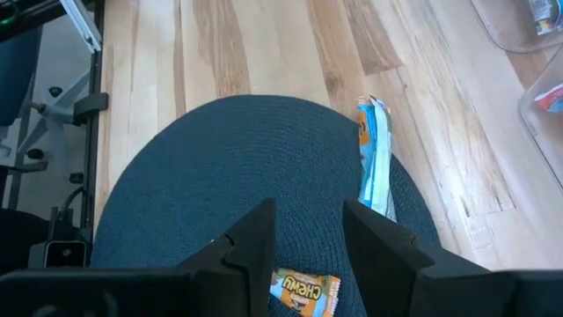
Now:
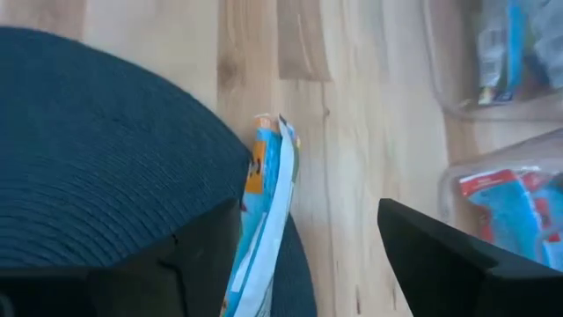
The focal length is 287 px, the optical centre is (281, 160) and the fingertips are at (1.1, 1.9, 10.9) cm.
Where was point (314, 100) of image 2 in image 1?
[393, 81]
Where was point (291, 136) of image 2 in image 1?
[382, 106]
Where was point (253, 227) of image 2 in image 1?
[369, 163]
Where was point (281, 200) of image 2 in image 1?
[382, 142]
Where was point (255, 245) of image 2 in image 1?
[372, 170]
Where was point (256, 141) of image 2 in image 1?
[359, 114]
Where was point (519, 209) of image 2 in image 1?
out of view
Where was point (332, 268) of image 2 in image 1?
[436, 184]
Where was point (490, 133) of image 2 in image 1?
out of view
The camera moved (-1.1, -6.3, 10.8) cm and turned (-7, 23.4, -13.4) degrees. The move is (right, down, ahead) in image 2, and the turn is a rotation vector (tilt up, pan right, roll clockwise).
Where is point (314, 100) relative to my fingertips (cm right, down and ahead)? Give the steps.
Same point in image 1: (393, 81)
Lens distortion: small
Corrected for the turn = (393, 81) rotated by (7, -23.4, 13.4) degrees = (291, 64)
Parallax in y = 64 − 100 = -36 px
Pixels from centre = 64 − 160 = -96 px
Depth = (focal length × move down − pixels from centre × move ahead) / parallax = (287 × (-6.3) − (-96) × 10.8) / (-36) = (-1808.1 − (-1036.8)) / (-36) = -771.3 / (-36) = 21.4 cm
Right of the camera = (x − centre x) × depth / focal length = (314 − 281) × 21.4 / 287 = 2.5 cm
Down from the camera = (y − centre y) × depth / focal length = (100 − 160) × 21.4 / 287 = -4.5 cm
From the fingertips = (right, down, depth) − fingertips = (2.5, -4.5, 21.4) − (1.1, 1.9, 10.9) = (1.4, -6.4, 10.5) cm
Would the fingertips close on that exact spot? no
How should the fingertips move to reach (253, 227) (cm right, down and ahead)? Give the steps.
Same point in image 1: (369, 163)
Lens distortion: small
Corrected for the turn = (369, 163) rotated by (7, -23.4, 13.4) degrees = (251, 134)
Parallax in y = 134 − 227 = -93 px
Pixels from centre = 134 − 160 = -26 px
Depth = (focal length × move down − pixels from centre × move ahead) / parallax = (287 × (-6.3) − (-26) × 10.8) / (-93) = (-1808.1 − (-280.8)) / (-93) = -1527.3 / (-93) = 16.4 cm
Right of the camera = (x − centre x) × depth / focal length = (253 − 281) × 16.4 / 287 = -1.6 cm
Down from the camera = (y − centre y) × depth / focal length = (227 − 160) × 16.4 / 287 = 3.8 cm
From the fingertips = (right, down, depth) − fingertips = (-1.6, 3.8, 16.4) − (1.1, 1.9, 10.9) = (-2.7, 1.9, 5.5) cm
Would the fingertips close on that exact spot? no
